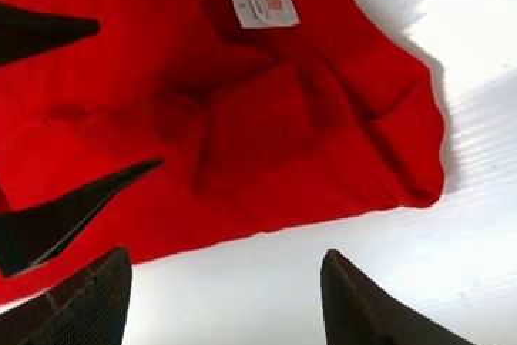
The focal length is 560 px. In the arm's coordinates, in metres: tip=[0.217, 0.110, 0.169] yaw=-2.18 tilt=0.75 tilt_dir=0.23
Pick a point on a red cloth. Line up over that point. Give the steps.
Red cloth: at (308, 123)
Spot straight below the gripper: (417, 132)
Error right in the picture ≈ -0.053 m
Error up in the picture ≈ -0.001 m
Picture right, in the arm's axes = (cos(yaw), sin(yaw)) = (cos(-2.18), sin(-2.18)) = (-0.572, -0.820)
Picture up, in the arm's axes = (-sin(yaw), cos(yaw)) = (0.820, -0.572)
Move = error right × picture right + error up × picture up = -0.053 × (-0.572, -0.820) + (-0.001) × (0.820, -0.572) = (0.029, 0.044) m
Target = tip + move = (0.217, 0.110) + (0.029, 0.044) = (0.246, 0.154) m
Length of the move = √(0.029² + 0.044²) = 0.053 m
Lined up before moving (within 0.02 m)? 0.053 ≥ 0.02, so no
